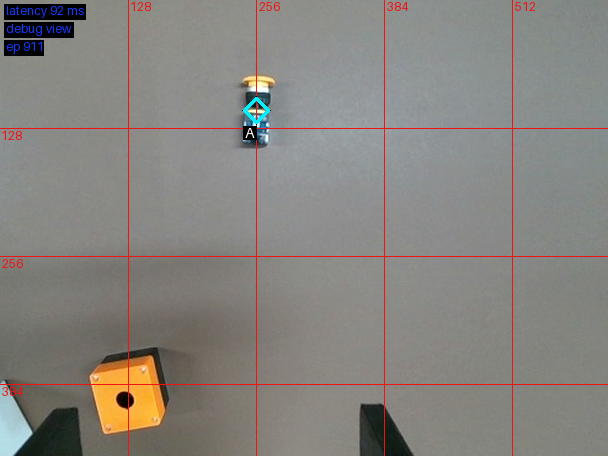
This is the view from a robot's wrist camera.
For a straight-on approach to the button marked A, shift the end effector 21 millimetres to the right and 164 millimetres up.
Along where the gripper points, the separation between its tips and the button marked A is 407 millimetres.
